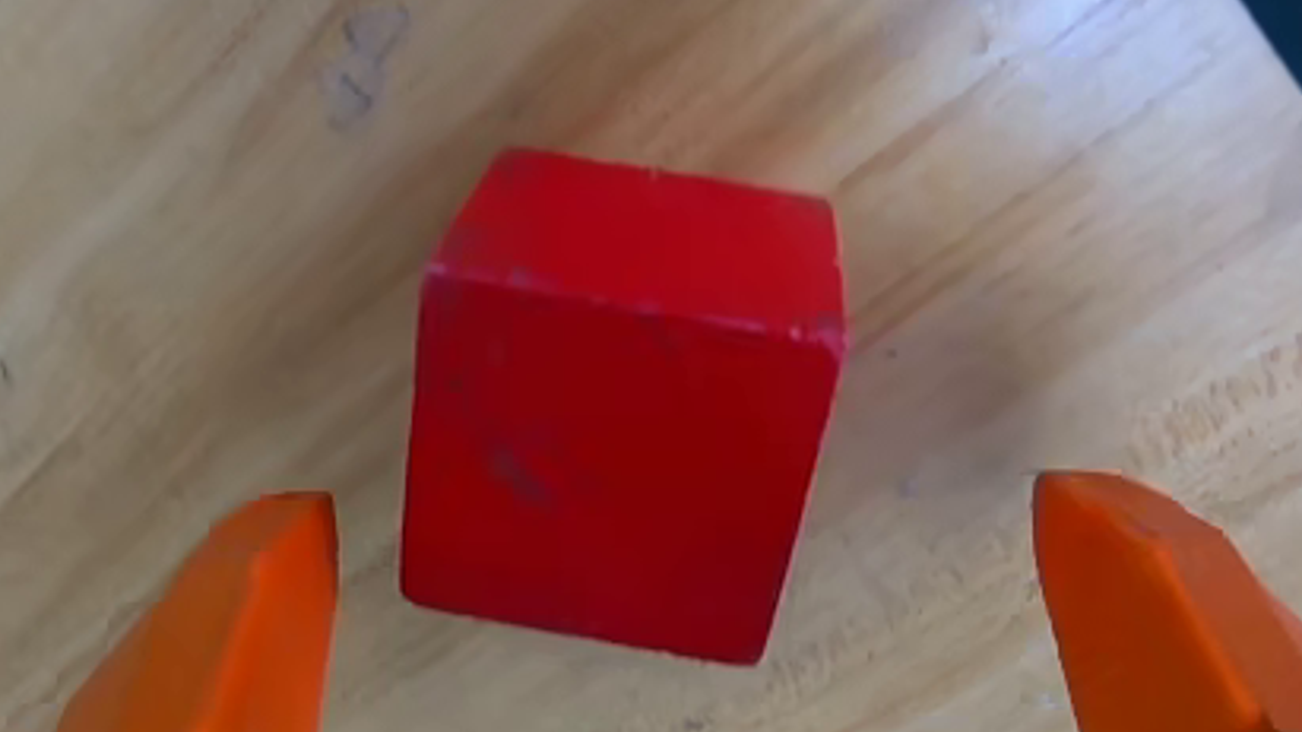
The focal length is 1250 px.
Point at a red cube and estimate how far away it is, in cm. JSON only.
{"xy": [631, 331], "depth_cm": 11.5}
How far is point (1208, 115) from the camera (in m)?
0.14
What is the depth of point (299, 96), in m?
0.15
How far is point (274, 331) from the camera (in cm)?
16.7
